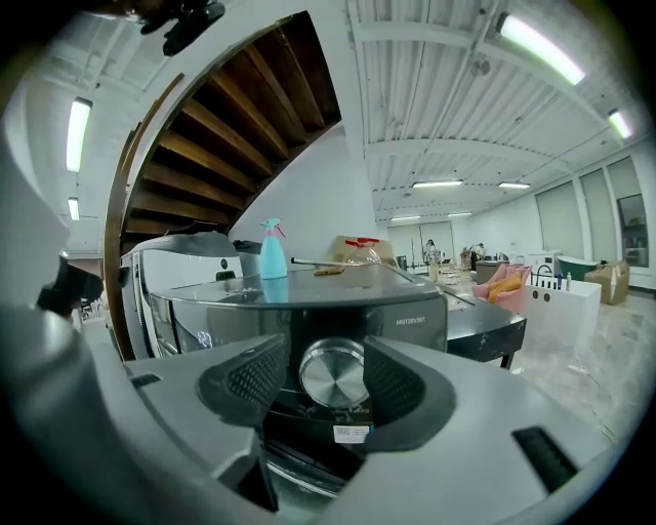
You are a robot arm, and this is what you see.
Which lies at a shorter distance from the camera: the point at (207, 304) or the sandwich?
Not in the image.

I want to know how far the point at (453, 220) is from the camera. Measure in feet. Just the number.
14.3

